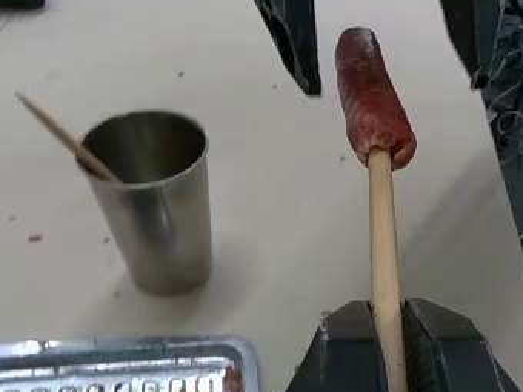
the cup seen at (157, 214) measured length ... 9.0 cm.
the cup seen at (157, 214) span across ... 5.0 cm.
farther one between the sausage and the wooden skewer seen at (73, 145) ... The wooden skewer.
estimated depth of the cup seen at (157, 214) ... 28.3 cm.
estimated 3D distance, the wooden skewer seen at (73, 145) to the sausage seen at (377, 122) ... 19.2 cm.
